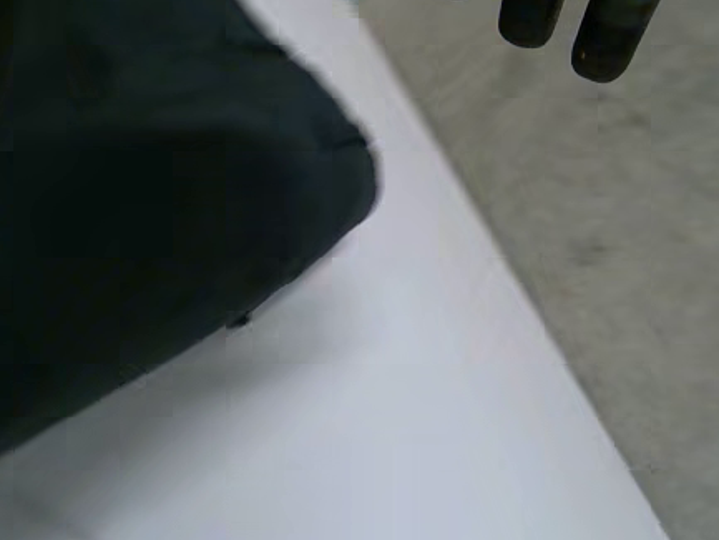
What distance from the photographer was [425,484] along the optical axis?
1.115 ft

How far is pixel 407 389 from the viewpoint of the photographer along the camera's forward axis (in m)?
0.372

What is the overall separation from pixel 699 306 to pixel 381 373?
33.9 centimetres

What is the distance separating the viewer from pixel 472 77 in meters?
0.642

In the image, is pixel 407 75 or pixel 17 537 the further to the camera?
pixel 407 75

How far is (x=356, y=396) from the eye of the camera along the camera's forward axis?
1.088 ft

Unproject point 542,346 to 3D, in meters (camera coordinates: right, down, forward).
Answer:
(0.160, 0.067, 0.591)

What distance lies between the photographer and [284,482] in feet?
0.873

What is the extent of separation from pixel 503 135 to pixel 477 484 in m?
0.363

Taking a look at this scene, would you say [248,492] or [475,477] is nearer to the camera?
[248,492]

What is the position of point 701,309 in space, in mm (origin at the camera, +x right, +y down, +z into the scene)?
(285, 33, 561)

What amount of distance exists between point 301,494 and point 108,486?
3.40 inches

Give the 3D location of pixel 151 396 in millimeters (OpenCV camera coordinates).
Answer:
(-75, 46, 237)

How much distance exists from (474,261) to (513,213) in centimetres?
9.5

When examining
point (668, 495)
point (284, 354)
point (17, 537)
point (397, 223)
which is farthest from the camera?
point (668, 495)

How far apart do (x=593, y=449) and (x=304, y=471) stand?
357 millimetres

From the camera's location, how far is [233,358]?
0.912ft

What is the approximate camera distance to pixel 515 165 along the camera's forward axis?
24.76 inches

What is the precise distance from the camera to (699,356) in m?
0.565

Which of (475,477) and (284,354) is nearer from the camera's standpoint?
(284,354)

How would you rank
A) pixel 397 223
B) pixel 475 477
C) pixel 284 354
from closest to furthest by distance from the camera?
pixel 284 354 < pixel 475 477 < pixel 397 223

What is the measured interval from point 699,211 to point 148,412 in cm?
49.1

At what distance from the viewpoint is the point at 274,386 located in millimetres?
290
